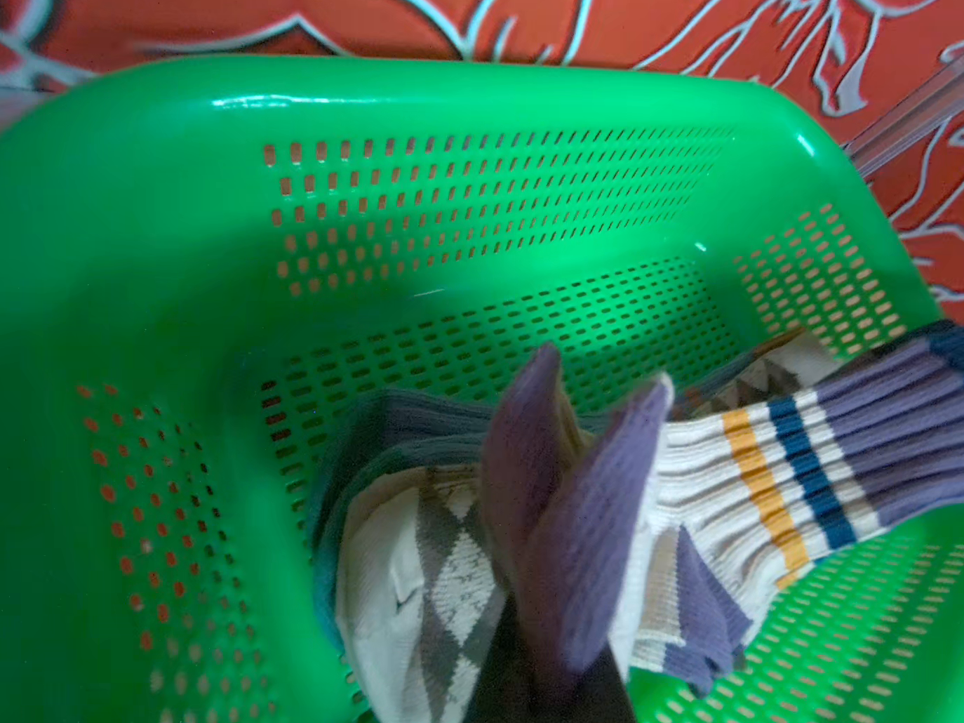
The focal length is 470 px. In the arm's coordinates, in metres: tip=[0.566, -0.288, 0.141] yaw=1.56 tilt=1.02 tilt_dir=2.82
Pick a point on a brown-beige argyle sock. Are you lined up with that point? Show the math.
Brown-beige argyle sock: at (439, 599)
Where the gripper would land if lowered vertically: (444, 613)
Gap right in the image ≈ -0.002 m
Gap up in the image ≈ 0.004 m
Image right, in the arm's axes = (cos(yaw), sin(yaw)) = (cos(1.56), sin(1.56)) = (0.011, 1.000)
Image up, in the arm's axes = (-sin(yaw), cos(yaw)) = (-1.000, 0.011)
Move = gap right * image right + gap up * image up = -0.002 * (0.011, 1.000) + 0.004 * (-1.000, 0.011) = (-0.004, -0.002) m
Goal = tip + move = (0.566, -0.288) + (-0.004, -0.002) = (0.562, -0.290) m
Distance to move = sqrt((-0.004)^2 + (-0.002)^2) = 0.004 m
Lined up (within 0.02 m)? 0.004 < 0.02, so yes
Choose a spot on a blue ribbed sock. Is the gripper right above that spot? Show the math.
Blue ribbed sock: at (395, 431)
Where the gripper would land if lowered vertically: (444, 613)
Gap right in the image ≈ -0.021 m
Gap up in the image ≈ 0.061 m
Image right, in the arm's axes = (cos(yaw), sin(yaw)) = (cos(1.56), sin(1.56)) = (0.011, 1.000)
Image up, in the arm's axes = (-sin(yaw), cos(yaw)) = (-1.000, 0.011)
Move = gap right * image right + gap up * image up = -0.021 * (0.011, 1.000) + 0.061 * (-1.000, 0.011) = (-0.061, -0.020) m
Goal = tip + move = (0.566, -0.288) + (-0.061, -0.020) = (0.505, -0.308) m
Distance to move = sqrt((-0.061)^2 + (-0.020)^2) = 0.064 m
Lined up (within 0.02 m)? 0.064 >= 0.02, so no
